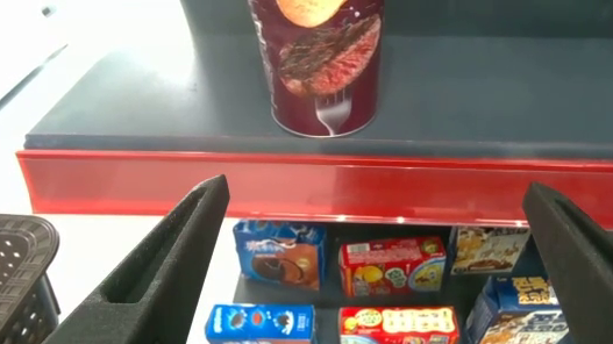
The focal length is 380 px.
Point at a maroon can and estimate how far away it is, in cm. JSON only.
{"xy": [318, 34], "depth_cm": 17.2}
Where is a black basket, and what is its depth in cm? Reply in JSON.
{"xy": [15, 239], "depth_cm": 38.0}
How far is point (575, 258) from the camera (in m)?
0.097
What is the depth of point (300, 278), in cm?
54.7
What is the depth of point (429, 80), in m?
0.250
